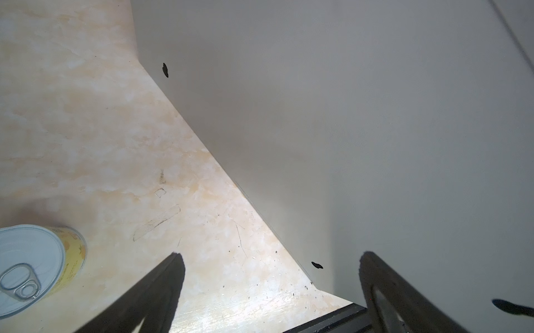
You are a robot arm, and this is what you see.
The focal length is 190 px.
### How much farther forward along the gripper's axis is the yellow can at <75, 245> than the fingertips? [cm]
8.9

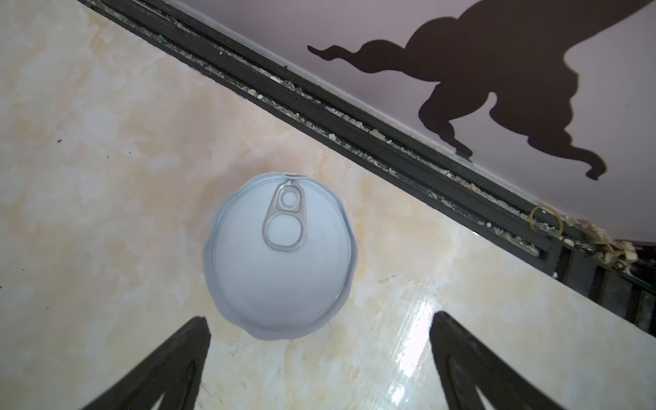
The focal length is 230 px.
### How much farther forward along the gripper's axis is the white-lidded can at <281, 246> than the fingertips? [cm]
2.9

